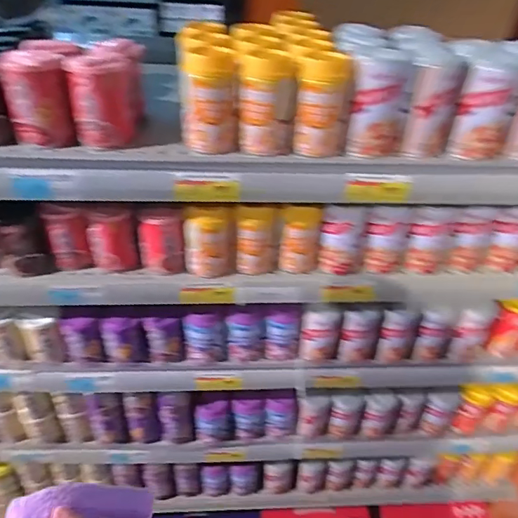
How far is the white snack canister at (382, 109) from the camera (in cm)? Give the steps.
Opposite edges: (384, 47), (372, 157)
True span ≈ 13.7 cm
Apparent span = √((384 - 372)² + (157 - 47)²) = 111 px
Focal length ≈ 470 px
Distance = focal length × true span / apparent span = 470 × 13.7 / 111 = 58.0 cm
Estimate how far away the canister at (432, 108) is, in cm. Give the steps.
Opposite edges: (445, 46), (423, 158)
True span ≈ 14.2 cm
Apparent span = √((445 - 423)² + (158 - 46)²) = 114 px
Distance = focal length × true span / apparent span = 470 × 14.2 / 114 = 58.5 cm
